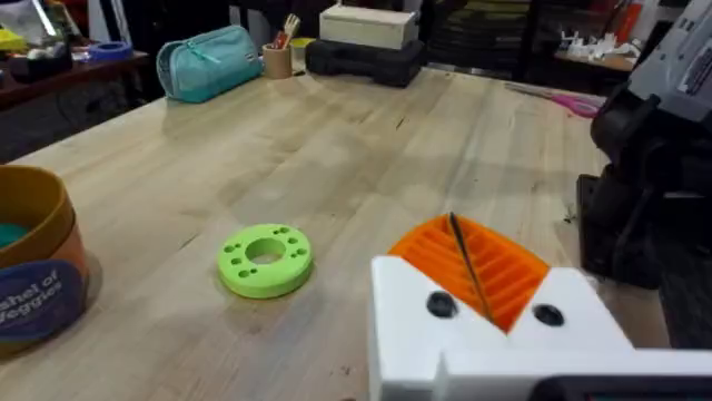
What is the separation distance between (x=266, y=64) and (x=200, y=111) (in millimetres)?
211

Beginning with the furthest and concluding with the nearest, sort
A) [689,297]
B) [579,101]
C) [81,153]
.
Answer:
[689,297]
[579,101]
[81,153]

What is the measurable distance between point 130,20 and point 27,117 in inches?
49.10

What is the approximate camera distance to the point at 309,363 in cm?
31.9

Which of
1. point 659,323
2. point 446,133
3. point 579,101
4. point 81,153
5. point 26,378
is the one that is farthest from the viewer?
point 579,101

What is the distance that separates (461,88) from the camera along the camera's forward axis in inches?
34.17

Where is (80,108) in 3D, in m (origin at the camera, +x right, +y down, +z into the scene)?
(-1.812, -0.638, 2.696)

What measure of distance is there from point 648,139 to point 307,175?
377 millimetres

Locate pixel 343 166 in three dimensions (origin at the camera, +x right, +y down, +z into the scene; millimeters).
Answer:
(-13, -54, 572)

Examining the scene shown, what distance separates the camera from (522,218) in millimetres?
488

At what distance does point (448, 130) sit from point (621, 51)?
1.607 m

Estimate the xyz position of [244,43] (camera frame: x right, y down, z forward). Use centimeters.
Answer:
(-21.9, -32.3, 81.7)

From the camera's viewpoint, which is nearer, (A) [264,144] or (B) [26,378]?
(B) [26,378]

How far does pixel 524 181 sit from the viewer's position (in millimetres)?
563

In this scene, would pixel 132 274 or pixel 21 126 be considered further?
pixel 21 126

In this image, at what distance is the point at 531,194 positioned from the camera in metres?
0.534

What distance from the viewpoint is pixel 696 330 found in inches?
50.17

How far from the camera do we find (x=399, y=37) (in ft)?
2.790

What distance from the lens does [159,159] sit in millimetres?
563

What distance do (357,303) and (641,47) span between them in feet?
6.920

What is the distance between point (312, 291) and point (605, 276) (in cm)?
29.8

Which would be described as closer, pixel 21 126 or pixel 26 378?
pixel 26 378

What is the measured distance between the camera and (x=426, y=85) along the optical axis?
2.857ft
